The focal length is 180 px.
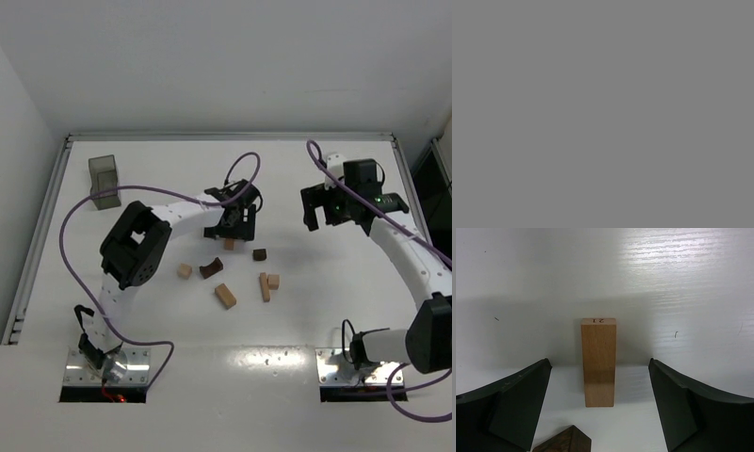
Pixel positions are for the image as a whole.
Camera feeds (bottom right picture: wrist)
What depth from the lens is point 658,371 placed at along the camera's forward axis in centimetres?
12.2

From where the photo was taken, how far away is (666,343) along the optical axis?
14.5 centimetres

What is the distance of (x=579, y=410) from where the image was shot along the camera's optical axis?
0.173 meters

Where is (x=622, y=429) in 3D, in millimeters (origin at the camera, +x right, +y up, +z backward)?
(16, -91, -185)

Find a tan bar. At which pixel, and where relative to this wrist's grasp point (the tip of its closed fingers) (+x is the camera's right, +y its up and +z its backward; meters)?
[599,362], offset (0.001, 0.002, 0.014)

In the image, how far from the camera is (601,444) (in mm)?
194

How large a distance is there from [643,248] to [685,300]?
0.047 metres

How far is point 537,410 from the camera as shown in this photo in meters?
0.123

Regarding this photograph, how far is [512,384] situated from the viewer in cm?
9.2

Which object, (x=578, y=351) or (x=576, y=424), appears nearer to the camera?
(x=578, y=351)

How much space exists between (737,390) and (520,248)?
21.0cm

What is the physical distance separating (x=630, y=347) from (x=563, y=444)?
111 millimetres

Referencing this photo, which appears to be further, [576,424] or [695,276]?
[576,424]

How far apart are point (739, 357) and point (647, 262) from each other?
0.111 metres

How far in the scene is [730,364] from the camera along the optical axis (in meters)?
0.154

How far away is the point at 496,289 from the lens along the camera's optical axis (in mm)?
125

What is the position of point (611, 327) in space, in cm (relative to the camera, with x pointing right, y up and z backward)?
(0.3, 0.9, -12.4)

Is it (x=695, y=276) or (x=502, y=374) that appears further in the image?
(x=502, y=374)
